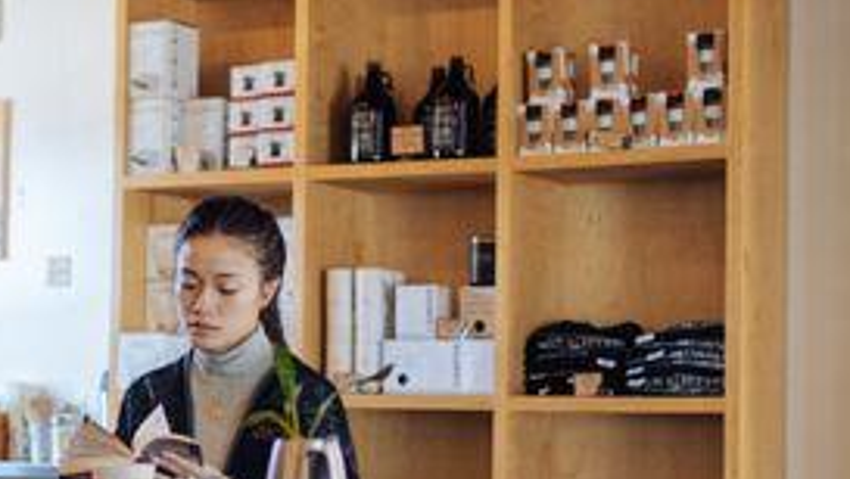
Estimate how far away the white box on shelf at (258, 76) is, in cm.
492.4
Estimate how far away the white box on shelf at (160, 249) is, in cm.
511.7
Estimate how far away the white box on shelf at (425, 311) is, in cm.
476.2
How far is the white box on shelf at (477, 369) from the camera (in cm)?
461.7
